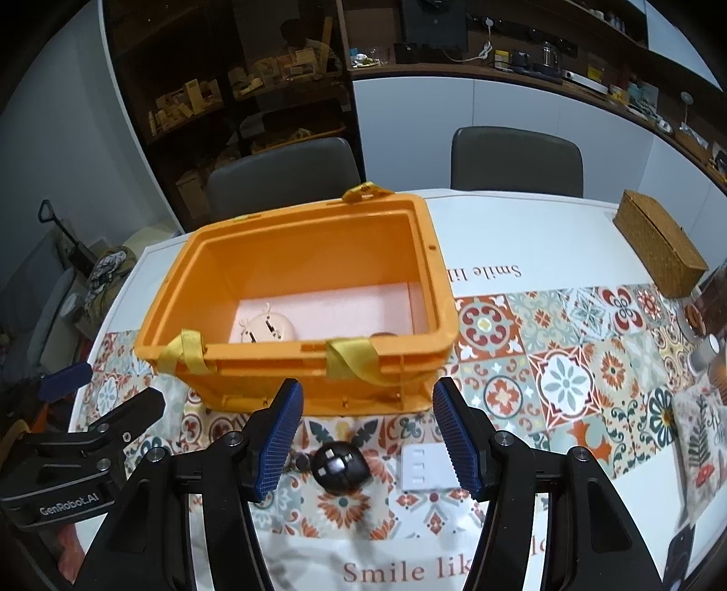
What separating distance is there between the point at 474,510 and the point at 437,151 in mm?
980

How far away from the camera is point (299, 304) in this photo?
38.4 cm

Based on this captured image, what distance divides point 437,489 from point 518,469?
22.0cm

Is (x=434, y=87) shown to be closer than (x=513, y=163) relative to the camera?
No

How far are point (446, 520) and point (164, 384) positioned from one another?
42.2 centimetres

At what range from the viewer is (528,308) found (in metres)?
0.351

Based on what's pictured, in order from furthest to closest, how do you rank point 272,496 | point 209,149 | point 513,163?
point 209,149, point 513,163, point 272,496

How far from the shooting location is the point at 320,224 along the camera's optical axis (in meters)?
0.301

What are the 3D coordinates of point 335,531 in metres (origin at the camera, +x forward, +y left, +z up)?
(0.219, 0.032, -0.219)

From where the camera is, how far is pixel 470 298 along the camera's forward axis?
0.375m

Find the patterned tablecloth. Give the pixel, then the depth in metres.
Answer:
(568,378), 0.282 metres

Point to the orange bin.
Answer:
(300, 364)

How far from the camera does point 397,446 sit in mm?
270

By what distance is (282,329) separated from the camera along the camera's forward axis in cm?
32.1

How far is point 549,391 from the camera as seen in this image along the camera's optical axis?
277mm

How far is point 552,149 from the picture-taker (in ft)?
1.564

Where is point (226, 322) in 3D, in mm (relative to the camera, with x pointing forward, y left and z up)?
(362, 199, -12)

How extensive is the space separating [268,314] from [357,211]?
163mm

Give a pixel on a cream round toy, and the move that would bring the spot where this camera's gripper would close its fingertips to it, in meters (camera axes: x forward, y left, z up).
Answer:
(268, 327), offset (0.191, 0.119, 0.020)

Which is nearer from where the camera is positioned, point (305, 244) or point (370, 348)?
point (370, 348)
